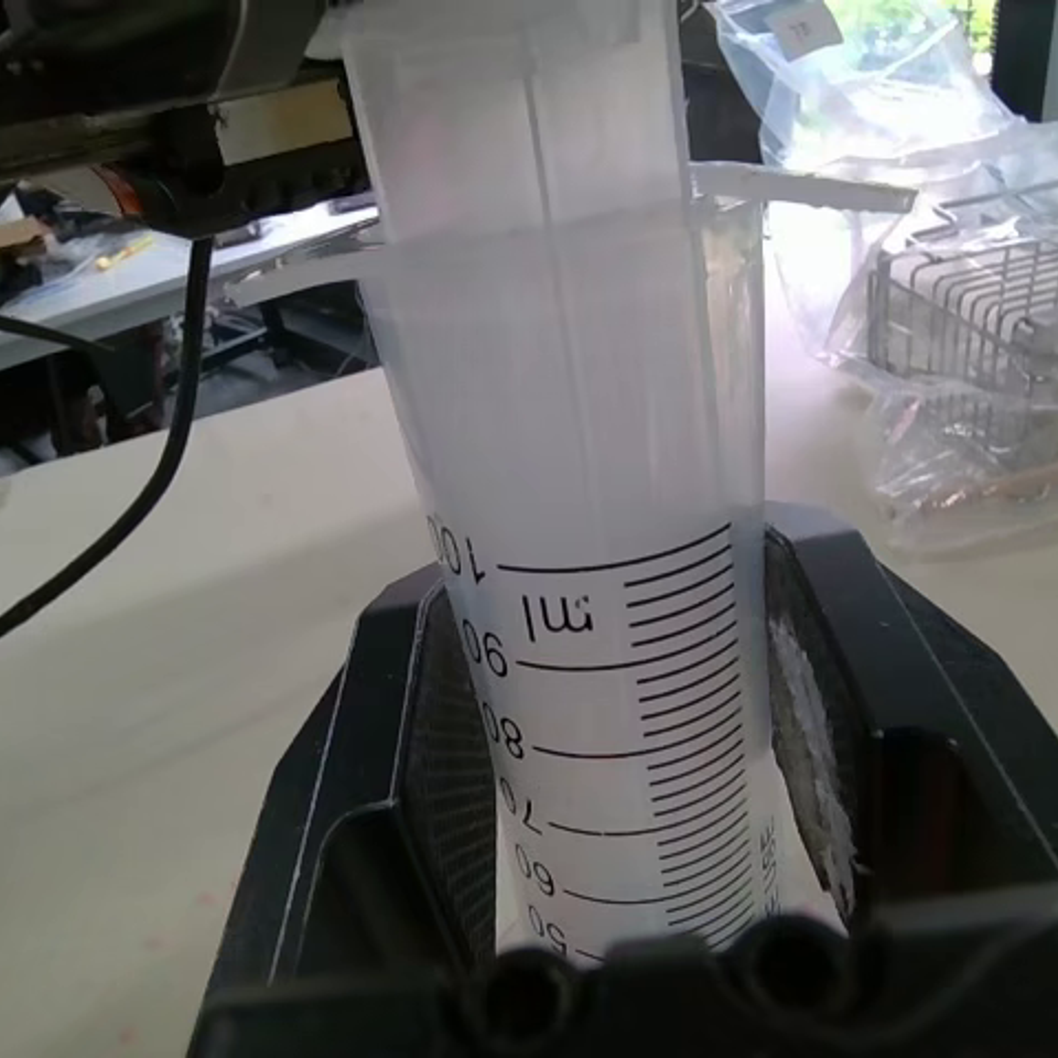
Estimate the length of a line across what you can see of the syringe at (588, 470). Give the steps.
Physical span ≈ 3.2 cm
Opposite edges: (418, 485), (763, 456)
Apparent span = sqrt((763 - 418)^2 + (485 - 456)^2) = 346 px
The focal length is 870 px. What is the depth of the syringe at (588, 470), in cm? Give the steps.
Depth = focal length * physical span / apparent span = 870 * 3.2 / 346 = 8.0 cm
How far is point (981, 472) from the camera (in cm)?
36.0
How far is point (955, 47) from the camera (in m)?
0.483
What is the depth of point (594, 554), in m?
0.076
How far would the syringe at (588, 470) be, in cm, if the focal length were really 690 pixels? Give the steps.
Depth = focal length * physical span / apparent span = 690 * 3.2 / 346 = 6.4 cm
